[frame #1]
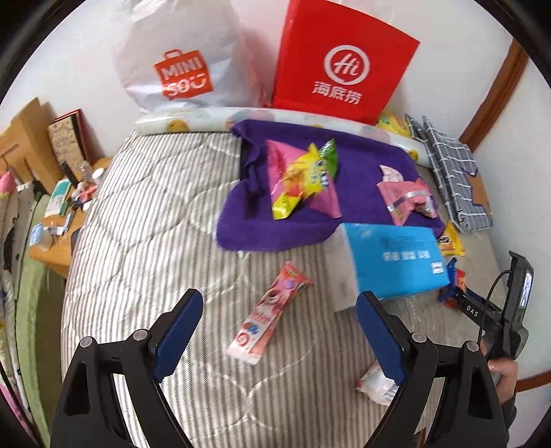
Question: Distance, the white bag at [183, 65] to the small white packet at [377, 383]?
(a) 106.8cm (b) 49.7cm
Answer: b

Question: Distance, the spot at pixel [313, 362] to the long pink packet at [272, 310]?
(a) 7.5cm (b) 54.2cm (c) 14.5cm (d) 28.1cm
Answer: a

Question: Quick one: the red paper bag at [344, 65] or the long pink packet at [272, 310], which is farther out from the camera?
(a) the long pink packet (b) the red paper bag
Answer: b

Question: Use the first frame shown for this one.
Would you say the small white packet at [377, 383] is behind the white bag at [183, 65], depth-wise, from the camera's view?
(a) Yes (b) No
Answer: b

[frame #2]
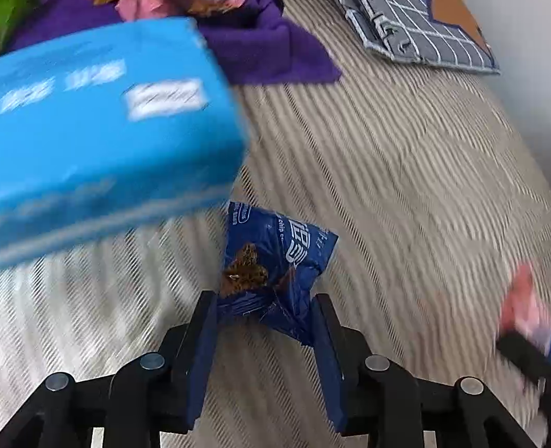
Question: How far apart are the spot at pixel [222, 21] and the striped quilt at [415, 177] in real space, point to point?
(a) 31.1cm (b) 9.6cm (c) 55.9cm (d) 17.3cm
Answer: d

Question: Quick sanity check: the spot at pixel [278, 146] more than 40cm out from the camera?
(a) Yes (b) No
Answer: b

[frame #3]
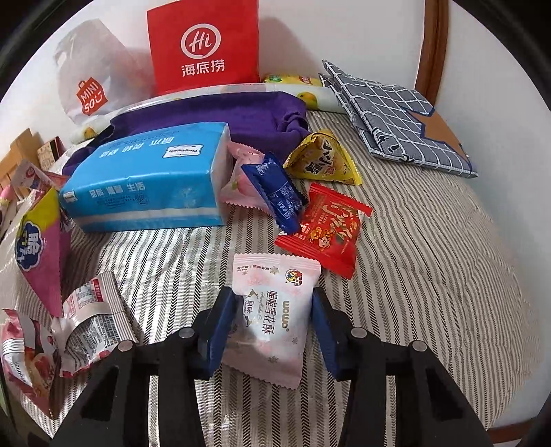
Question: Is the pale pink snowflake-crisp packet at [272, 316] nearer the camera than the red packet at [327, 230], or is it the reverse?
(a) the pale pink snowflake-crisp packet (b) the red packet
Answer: a

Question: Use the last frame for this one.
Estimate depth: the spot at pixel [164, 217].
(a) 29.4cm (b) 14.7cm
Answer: b

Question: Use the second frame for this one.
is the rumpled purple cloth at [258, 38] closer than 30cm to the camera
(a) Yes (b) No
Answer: a

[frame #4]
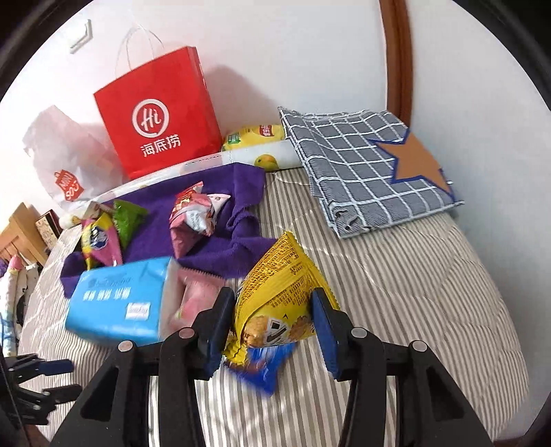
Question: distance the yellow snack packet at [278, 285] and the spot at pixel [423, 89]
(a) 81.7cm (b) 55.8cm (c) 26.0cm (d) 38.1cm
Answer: b

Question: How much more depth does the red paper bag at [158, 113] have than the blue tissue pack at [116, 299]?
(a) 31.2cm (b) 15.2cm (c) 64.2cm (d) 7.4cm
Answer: b

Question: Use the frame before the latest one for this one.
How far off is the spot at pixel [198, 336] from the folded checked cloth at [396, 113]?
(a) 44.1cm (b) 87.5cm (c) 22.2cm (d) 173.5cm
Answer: a

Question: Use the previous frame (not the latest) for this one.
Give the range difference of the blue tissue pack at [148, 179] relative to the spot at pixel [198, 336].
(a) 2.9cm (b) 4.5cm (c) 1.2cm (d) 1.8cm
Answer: b

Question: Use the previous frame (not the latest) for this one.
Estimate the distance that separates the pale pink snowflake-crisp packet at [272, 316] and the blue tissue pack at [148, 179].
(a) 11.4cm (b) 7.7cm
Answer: a

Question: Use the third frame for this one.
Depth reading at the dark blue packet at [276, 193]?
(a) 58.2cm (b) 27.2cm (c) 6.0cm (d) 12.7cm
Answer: d

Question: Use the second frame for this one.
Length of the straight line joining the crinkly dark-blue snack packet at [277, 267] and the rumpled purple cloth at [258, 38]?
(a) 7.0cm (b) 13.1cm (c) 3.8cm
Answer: b

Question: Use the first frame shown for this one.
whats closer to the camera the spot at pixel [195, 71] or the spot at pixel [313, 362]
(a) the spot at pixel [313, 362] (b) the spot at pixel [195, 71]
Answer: a

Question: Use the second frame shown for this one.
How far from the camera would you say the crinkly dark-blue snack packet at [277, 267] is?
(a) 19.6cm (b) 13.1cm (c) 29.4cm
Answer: b

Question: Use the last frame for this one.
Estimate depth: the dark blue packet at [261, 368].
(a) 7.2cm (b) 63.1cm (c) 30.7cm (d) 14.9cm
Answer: d

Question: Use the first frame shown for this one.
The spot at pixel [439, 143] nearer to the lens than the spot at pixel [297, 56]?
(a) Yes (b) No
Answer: b

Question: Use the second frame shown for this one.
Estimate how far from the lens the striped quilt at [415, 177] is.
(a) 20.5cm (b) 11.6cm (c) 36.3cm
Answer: a

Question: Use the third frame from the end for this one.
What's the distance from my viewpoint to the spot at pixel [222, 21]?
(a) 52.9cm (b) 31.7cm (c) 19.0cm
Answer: c

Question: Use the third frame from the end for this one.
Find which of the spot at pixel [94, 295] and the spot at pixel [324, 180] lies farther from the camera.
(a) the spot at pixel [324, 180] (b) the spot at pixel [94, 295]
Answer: a

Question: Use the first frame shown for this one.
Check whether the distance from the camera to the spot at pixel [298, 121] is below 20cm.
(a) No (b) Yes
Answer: a

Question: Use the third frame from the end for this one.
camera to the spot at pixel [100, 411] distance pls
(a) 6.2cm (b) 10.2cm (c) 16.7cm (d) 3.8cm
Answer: a

